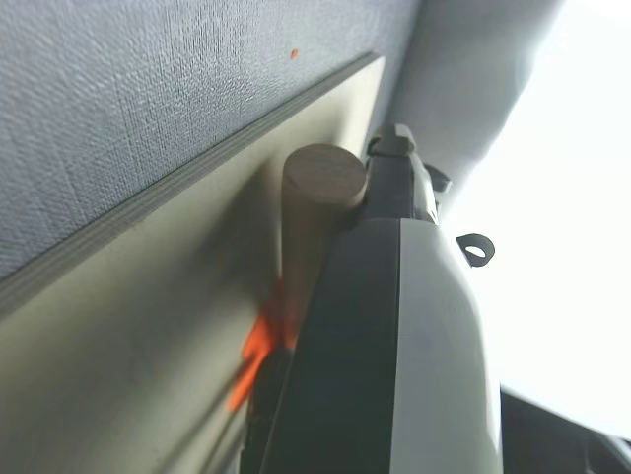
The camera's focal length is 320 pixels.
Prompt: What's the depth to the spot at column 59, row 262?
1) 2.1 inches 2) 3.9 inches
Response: 1)

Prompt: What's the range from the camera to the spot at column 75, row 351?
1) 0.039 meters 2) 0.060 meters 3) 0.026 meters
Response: 2)

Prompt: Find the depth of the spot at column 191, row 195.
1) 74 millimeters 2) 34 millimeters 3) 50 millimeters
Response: 1)

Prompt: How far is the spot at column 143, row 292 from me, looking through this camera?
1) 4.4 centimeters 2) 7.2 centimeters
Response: 2)

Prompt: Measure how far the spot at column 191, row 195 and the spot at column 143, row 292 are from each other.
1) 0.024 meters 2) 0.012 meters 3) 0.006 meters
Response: 1)

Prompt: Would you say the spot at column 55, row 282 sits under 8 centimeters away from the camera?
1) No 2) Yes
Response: 2)

